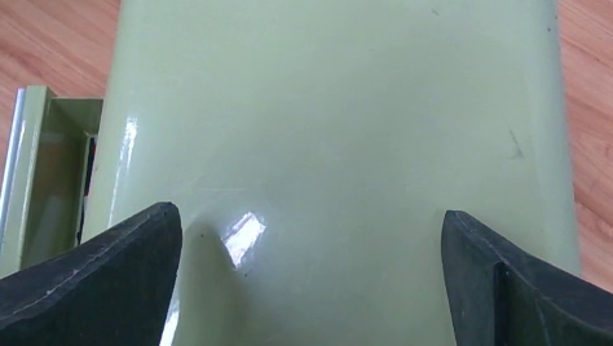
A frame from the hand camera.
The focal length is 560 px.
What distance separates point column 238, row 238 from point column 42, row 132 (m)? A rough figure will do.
About 0.17 m

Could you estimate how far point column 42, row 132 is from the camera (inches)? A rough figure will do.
About 11 in

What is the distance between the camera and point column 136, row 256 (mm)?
About 119 mm

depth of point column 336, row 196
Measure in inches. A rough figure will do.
About 6 in

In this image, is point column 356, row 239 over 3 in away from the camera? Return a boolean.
True

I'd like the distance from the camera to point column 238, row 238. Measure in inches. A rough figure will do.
About 6 in

